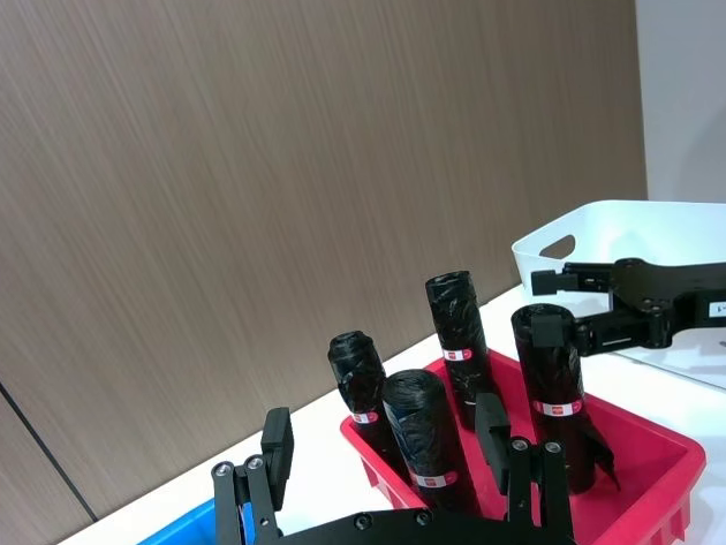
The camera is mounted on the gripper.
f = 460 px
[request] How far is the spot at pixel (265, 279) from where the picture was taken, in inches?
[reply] About 21.8 inches.
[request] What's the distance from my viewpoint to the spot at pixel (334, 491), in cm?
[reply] About 46.3 centimeters.
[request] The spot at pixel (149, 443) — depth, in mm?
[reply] About 530 millimeters.
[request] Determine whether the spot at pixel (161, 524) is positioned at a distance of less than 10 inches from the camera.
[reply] No.
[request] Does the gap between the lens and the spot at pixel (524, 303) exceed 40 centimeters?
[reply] Yes.
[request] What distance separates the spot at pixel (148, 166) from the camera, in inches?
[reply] About 18.7 inches.
